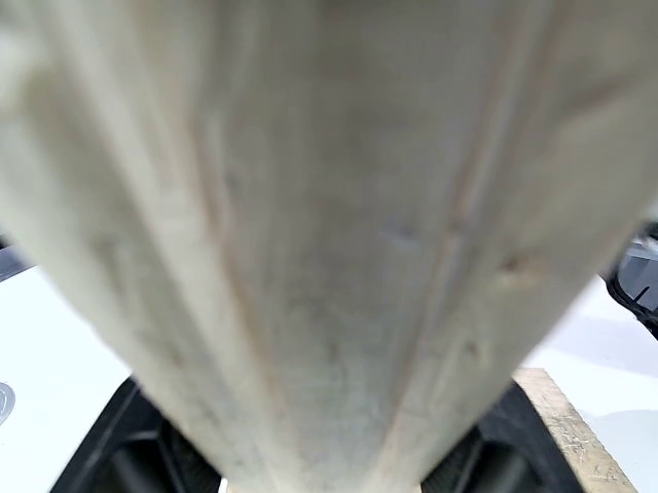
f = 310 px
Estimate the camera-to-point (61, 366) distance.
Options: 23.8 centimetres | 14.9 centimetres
23.8 centimetres
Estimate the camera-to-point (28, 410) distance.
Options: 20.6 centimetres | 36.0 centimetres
20.6 centimetres
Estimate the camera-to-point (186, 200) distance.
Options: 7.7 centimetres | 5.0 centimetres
7.7 centimetres
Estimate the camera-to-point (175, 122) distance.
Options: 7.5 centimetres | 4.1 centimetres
7.5 centimetres
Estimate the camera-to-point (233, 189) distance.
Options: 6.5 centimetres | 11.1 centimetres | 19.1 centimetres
6.5 centimetres
